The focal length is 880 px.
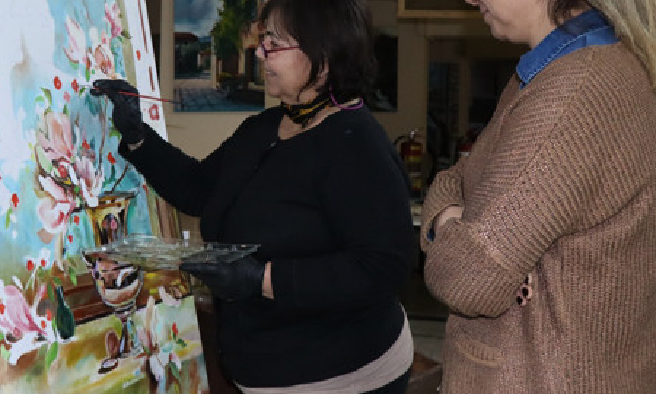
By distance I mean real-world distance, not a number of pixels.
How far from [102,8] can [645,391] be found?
4.15 feet

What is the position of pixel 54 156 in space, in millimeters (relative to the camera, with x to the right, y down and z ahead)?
(-484, -70, 1528)

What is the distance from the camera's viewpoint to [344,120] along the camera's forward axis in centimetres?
165

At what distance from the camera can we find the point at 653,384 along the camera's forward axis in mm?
1078

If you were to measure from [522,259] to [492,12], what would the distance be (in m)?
0.32

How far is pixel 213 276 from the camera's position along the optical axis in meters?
1.48

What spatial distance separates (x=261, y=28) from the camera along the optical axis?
5.73 feet

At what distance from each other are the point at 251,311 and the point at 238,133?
431 mm

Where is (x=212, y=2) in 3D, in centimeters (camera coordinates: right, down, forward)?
(-60, -101, 450)

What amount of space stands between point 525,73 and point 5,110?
84 centimetres

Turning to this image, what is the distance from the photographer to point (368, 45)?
1744mm

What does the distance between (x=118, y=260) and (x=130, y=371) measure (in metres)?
0.23

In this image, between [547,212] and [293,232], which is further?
[293,232]

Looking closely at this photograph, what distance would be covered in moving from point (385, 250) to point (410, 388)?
2.26 m

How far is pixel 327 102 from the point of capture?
1.70 metres

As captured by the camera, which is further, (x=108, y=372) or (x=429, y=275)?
(x=108, y=372)

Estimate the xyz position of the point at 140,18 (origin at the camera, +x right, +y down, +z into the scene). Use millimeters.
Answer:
(-428, -408, 1976)

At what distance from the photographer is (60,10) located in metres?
1.62

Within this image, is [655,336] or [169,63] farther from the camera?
[169,63]

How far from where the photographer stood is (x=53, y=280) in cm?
147

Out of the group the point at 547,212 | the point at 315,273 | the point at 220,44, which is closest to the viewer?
the point at 547,212

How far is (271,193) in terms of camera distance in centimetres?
163

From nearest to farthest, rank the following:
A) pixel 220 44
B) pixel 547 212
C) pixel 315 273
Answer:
pixel 547 212 < pixel 315 273 < pixel 220 44
